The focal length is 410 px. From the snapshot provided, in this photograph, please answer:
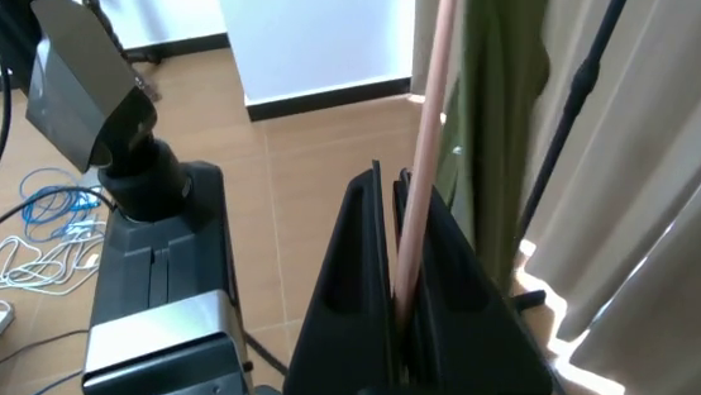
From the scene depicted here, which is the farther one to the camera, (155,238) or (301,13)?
(301,13)

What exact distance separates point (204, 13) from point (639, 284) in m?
2.540

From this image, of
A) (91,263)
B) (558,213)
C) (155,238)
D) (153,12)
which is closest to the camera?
(155,238)

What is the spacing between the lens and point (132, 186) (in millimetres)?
473

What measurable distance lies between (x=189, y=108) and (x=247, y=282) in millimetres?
1240

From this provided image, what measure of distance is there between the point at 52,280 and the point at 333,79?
1.445 metres

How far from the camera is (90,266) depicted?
1.561 meters

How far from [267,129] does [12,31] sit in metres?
1.730

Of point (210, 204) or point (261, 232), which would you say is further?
point (261, 232)

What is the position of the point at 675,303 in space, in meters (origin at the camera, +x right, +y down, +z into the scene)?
(0.649, 0.211, 0.788)

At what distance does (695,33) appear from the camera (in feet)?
2.127

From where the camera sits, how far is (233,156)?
193.5cm

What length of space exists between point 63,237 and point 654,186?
198.8cm

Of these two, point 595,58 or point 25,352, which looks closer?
point 595,58

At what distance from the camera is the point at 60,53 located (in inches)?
13.01

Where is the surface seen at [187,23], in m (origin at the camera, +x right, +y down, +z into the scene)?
(-0.974, -1.045, 2.489)

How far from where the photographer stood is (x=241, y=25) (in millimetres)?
1773

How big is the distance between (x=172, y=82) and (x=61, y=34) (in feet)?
7.841

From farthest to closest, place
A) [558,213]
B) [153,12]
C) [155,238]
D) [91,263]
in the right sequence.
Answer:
1. [153,12]
2. [91,263]
3. [558,213]
4. [155,238]

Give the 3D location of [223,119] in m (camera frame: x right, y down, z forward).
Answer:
(-0.652, -0.399, 2.138)

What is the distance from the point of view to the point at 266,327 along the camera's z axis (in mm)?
1334

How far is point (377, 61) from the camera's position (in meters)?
1.985

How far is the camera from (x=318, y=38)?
185.9cm
